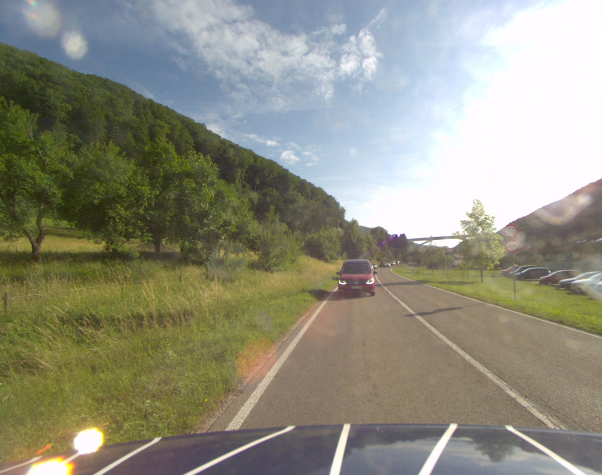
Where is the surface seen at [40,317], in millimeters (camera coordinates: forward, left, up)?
(7957, 5766, -1846)

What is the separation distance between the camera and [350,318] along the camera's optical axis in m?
9.37

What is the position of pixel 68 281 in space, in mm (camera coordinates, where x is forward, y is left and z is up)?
(14328, 9273, -1866)

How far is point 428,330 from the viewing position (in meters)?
7.21

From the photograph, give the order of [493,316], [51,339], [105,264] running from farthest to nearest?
[105,264] → [493,316] → [51,339]

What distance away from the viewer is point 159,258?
863 inches

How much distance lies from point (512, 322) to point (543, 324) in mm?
761

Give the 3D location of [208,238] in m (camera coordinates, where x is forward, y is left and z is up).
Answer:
(16.87, 4.48, -0.10)

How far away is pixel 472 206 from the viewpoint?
28.2 meters

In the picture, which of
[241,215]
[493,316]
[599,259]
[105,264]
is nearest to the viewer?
[493,316]

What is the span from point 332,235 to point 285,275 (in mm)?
30740

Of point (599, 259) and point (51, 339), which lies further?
point (599, 259)

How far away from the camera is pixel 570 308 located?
11.2 m

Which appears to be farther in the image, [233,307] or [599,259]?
[599,259]

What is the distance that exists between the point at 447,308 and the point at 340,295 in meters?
5.36

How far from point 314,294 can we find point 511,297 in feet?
34.1

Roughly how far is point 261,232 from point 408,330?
20861 millimetres

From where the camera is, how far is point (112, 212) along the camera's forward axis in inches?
716

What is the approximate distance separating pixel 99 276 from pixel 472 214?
28122 millimetres

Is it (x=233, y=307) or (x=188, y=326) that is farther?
(x=233, y=307)

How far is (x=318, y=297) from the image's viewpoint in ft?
47.5

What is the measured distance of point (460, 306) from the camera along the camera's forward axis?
10.7 meters

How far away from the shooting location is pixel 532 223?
11.2m
